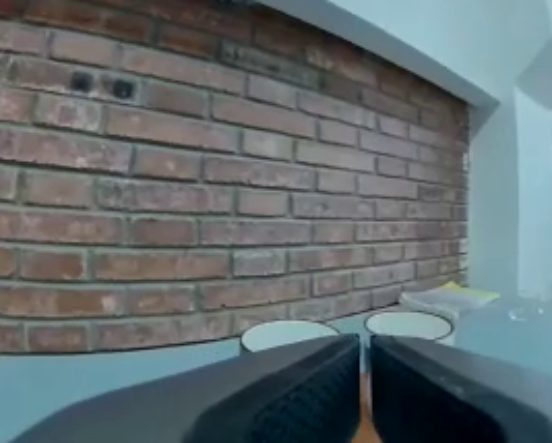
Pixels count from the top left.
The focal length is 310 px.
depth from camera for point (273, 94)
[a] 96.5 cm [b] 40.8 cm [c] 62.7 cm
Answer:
c
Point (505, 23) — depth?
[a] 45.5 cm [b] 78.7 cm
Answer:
b
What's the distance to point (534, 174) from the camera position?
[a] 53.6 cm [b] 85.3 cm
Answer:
b
